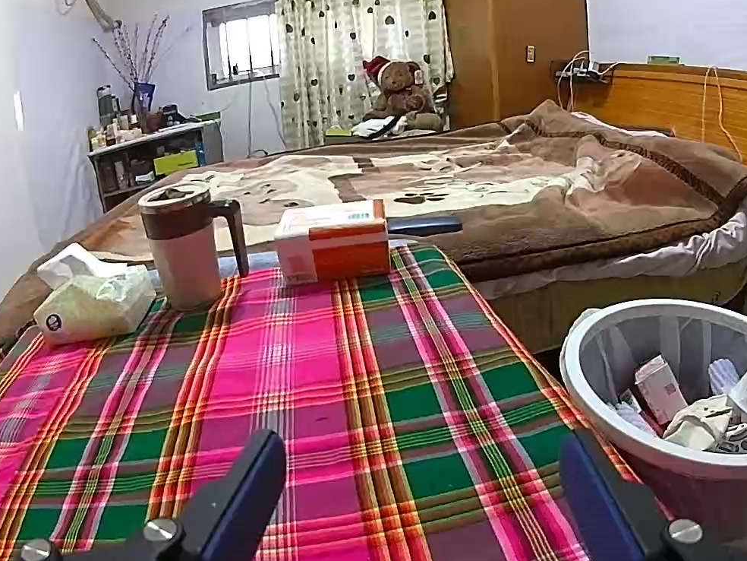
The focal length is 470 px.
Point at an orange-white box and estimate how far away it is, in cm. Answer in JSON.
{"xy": [319, 241], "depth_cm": 50.8}
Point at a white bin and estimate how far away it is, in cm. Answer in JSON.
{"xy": [736, 499], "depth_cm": 25.4}
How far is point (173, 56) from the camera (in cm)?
222.4
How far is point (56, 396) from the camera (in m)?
0.34
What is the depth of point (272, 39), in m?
2.37
